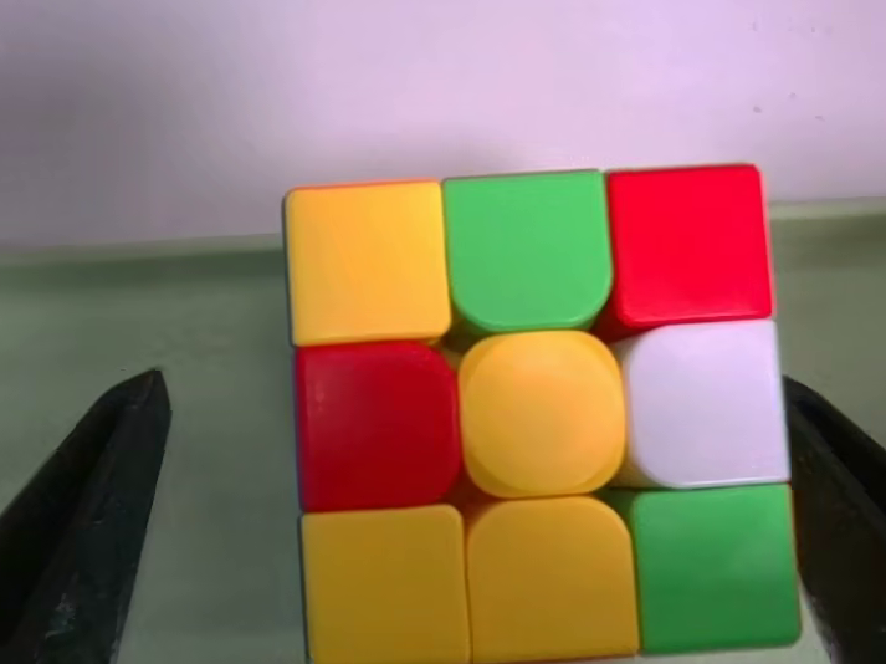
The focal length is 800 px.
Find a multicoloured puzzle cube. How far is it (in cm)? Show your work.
Pixel: (537, 420)
Edge pixels: (523, 174), (555, 659)
Span in pixels = √((555 - 523)² + (659 - 174)²) = 486 px
Real span ≈ 5.5 cm
Depth = focal length · real span / span in pixels = 800 · 5.5 / 486 = 9.1 cm
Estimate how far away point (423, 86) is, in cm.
15.1
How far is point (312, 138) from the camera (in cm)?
15.1
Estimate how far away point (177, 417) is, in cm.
14.8
